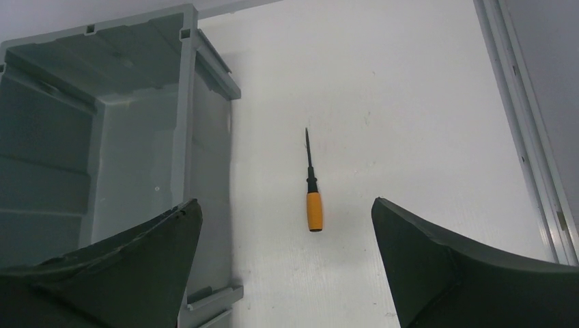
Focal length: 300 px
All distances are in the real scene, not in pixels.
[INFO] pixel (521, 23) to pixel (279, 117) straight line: 15.2 inches
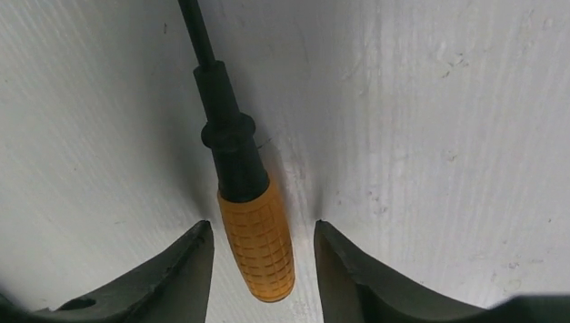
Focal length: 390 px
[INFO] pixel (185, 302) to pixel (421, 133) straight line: 3.4 inches
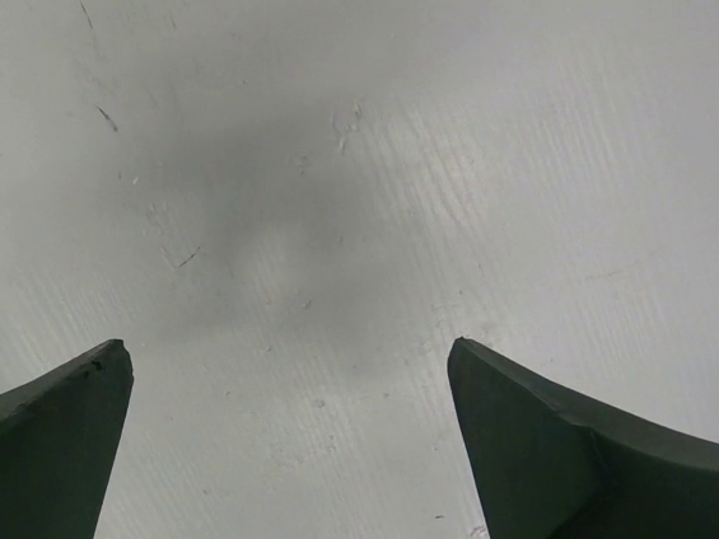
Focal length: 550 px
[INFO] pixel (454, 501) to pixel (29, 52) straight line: 11.1 inches
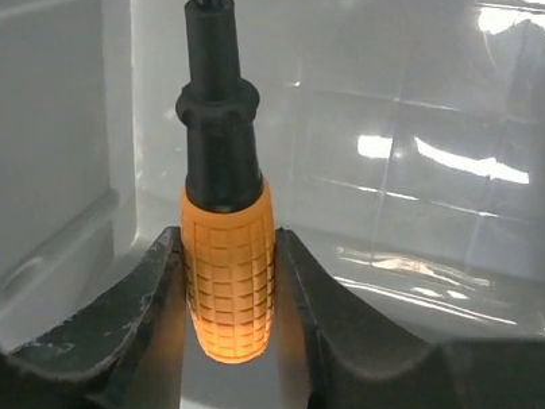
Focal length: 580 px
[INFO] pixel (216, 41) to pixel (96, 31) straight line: 8.3 inches
